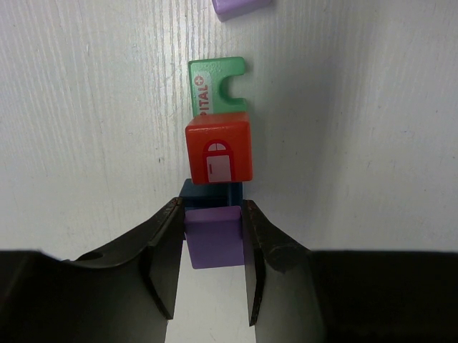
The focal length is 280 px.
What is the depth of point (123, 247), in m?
0.082
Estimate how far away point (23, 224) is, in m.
0.225
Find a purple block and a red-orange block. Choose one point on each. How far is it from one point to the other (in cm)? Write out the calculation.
Purple block: at (213, 229), depth ≈ 14.3 cm
Red-orange block: at (218, 138), depth ≈ 13.0 cm
Offset across the image ≈ 4.4 cm
Depth offset = 14.3 - 13.0 = 1.3 cm
Distance = √(offset across the image² + depth offset²) = √(4.4² + 1.3²) = 4.6 cm
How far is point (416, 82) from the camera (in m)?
0.171
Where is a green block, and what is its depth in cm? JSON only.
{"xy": [209, 74], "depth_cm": 14.8}
